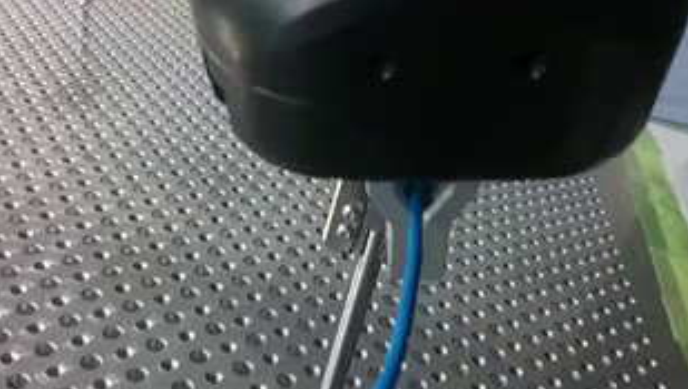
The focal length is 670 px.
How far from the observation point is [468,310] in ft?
1.233

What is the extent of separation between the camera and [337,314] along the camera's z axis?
0.347m

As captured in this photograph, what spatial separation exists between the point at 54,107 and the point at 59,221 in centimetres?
14.3

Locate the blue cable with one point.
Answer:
(392, 356)

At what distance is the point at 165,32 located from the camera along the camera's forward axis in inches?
26.16

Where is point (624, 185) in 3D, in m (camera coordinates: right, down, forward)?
(0.246, -0.008, 0.588)

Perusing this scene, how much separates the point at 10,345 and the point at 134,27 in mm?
433

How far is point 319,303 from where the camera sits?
0.355m

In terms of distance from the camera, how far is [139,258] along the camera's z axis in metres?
0.353

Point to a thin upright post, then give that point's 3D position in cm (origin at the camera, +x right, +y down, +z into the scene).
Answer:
(337, 356), at (-0.2, 5.6, 23.2)

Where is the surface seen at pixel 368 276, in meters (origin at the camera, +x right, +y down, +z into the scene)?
(0.008, 0.026, 0.214)

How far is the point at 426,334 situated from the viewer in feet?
1.159

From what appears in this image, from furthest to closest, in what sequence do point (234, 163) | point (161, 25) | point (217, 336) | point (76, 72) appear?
point (161, 25) > point (76, 72) > point (234, 163) > point (217, 336)

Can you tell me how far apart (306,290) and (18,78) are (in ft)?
0.957

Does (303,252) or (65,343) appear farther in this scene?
(303,252)

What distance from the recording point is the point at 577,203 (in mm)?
532

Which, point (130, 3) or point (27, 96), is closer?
point (27, 96)

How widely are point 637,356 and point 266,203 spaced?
23.7 centimetres

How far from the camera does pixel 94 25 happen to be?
633mm
